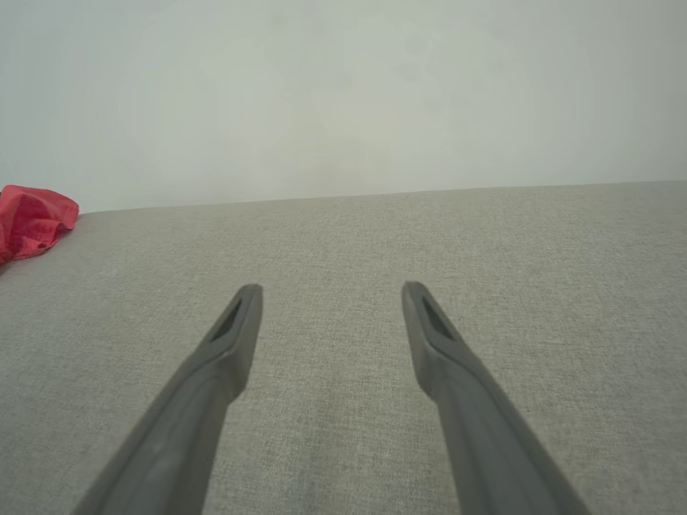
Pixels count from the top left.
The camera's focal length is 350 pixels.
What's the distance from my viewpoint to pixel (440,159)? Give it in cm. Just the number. 54.8
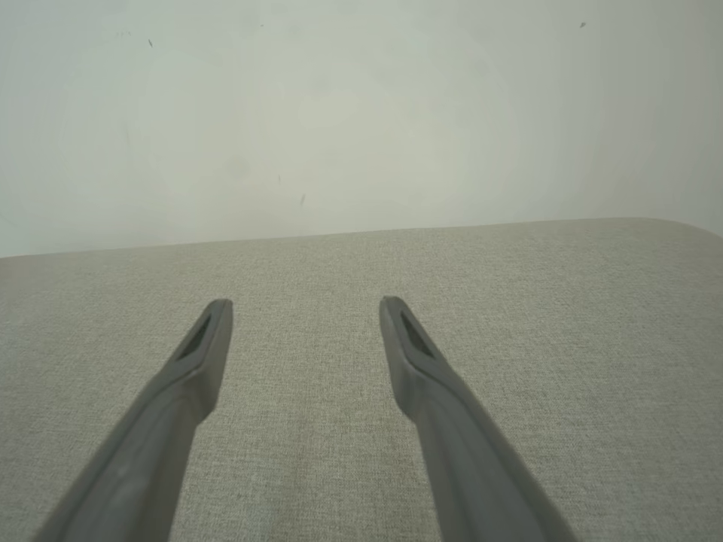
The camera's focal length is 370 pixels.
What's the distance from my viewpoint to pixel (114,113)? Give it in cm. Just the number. 54.3
